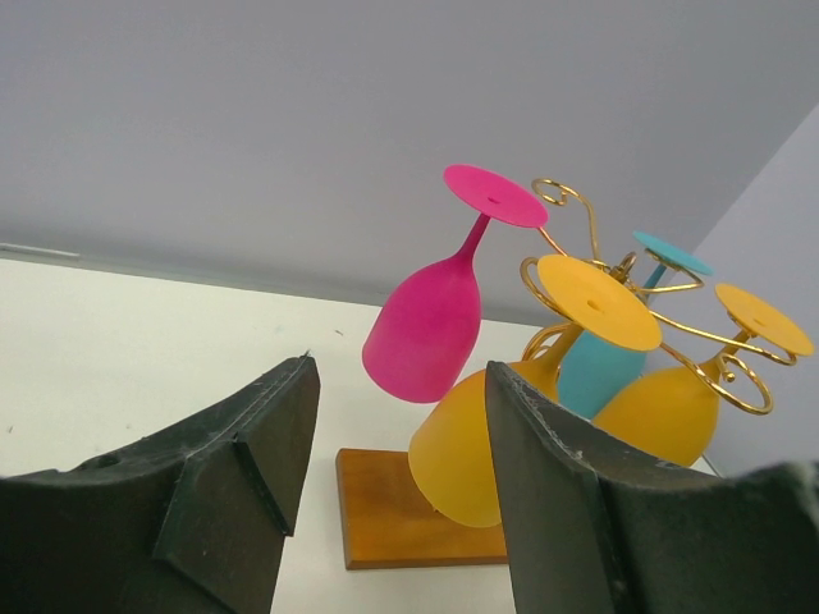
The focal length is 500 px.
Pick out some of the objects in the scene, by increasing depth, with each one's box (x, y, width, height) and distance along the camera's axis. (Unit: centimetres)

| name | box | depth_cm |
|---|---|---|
| yellow wine glass | [408, 255, 254, 272] | 31.3 |
| pink wine glass | [362, 165, 186, 238] | 36.5 |
| yellow wine glass | [594, 284, 220, 183] | 39.0 |
| brown wooden block | [337, 449, 170, 122] | 48.4 |

